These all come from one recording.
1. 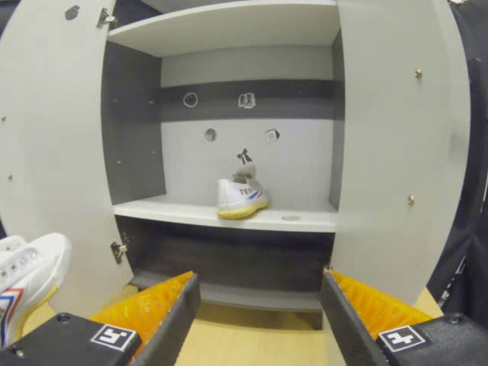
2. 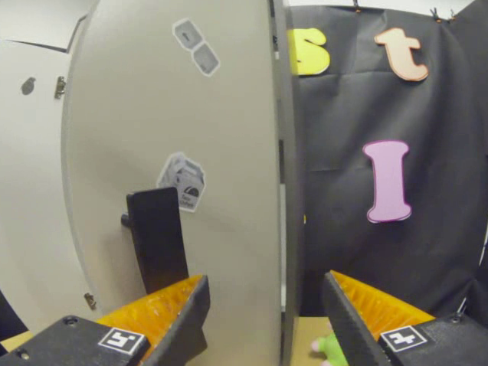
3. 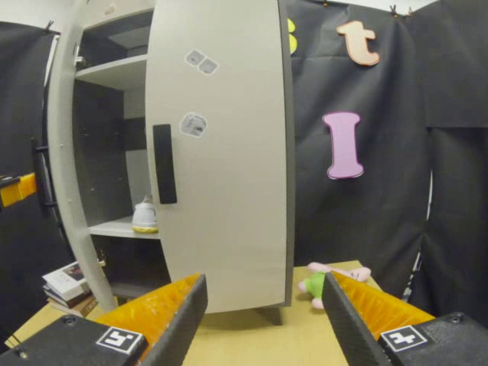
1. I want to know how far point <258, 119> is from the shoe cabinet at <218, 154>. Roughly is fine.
around 4 in
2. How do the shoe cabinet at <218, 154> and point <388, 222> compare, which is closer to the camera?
the shoe cabinet at <218, 154>
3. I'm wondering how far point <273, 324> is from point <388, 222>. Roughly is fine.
around 30 in
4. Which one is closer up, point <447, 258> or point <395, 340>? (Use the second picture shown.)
point <395, 340>
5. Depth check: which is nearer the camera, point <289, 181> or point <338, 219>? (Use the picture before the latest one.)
point <289, 181>
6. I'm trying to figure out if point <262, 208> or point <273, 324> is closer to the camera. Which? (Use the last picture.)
point <262, 208>
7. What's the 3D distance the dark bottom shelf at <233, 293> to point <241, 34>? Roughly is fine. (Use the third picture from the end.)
around 26 in
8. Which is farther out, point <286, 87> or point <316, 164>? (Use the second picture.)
point <316, 164>
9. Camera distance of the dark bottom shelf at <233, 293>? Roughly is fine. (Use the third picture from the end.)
around 19 in
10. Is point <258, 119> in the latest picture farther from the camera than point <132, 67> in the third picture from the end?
no
